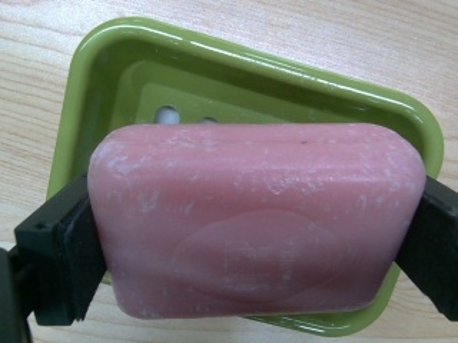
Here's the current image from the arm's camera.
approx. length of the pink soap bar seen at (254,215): 7.2 cm
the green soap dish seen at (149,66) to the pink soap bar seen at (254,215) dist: 8.0 cm
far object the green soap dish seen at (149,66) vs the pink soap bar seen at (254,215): the green soap dish
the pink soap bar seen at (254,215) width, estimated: 4.8 cm
